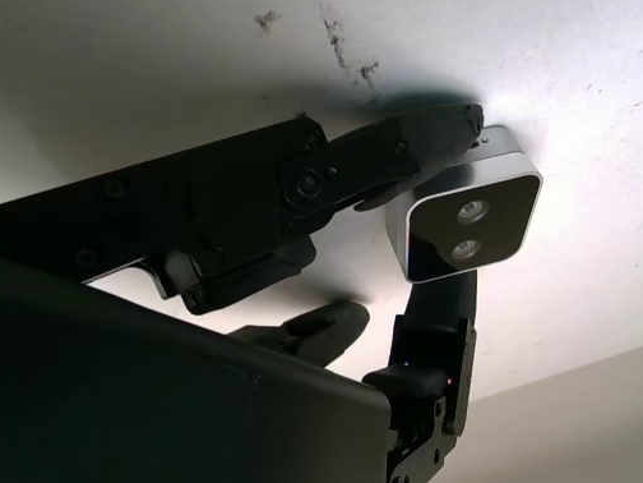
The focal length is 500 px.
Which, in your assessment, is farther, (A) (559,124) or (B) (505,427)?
(B) (505,427)

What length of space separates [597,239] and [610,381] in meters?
0.650

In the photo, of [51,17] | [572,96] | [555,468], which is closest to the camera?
[51,17]

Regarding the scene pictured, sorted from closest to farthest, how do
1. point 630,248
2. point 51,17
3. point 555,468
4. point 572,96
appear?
point 51,17 → point 572,96 → point 630,248 → point 555,468

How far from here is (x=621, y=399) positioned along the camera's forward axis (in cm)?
75.6

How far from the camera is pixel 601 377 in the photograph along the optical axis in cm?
76.2

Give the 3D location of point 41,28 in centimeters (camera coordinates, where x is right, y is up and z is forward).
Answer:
(-5.4, 4.1, 10.3)

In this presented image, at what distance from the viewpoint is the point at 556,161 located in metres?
0.177

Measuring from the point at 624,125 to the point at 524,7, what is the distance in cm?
7.3

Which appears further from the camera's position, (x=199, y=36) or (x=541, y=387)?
(x=541, y=387)

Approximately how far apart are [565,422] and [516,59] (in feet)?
2.576

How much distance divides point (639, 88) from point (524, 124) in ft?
0.127

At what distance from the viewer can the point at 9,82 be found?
0.111 meters

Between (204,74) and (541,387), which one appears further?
(541,387)

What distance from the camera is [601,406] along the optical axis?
75.7 centimetres

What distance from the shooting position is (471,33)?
0.126m

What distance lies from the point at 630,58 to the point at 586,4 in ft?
0.096

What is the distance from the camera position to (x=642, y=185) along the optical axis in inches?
8.18

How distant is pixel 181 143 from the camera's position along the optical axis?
135 millimetres

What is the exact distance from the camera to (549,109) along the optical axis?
0.152 metres

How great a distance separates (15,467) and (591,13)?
0.494 feet

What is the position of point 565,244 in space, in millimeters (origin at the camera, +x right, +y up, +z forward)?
(122, -2, 243)

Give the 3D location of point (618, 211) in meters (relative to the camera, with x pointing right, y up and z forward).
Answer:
(0.137, 0.014, 0.223)
